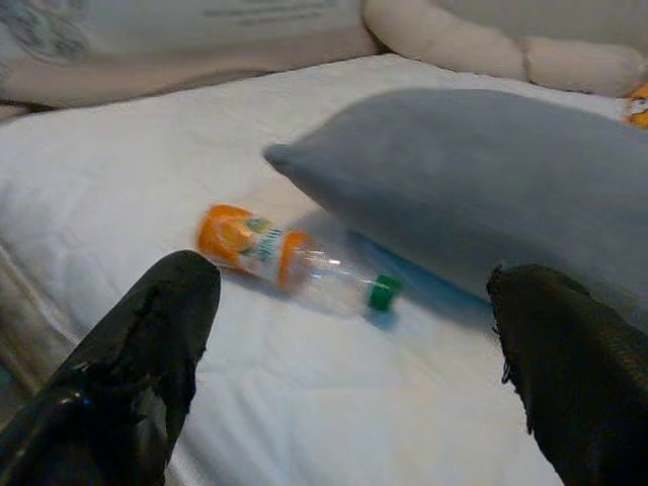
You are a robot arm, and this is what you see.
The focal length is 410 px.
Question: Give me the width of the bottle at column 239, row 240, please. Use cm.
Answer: 5.3 centimetres

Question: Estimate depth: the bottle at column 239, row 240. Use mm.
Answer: 351 millimetres

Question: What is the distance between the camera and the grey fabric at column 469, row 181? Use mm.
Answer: 289 millimetres

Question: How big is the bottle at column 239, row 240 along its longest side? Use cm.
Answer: 17.9 centimetres

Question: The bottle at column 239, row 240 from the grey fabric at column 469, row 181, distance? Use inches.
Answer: 7.5 inches

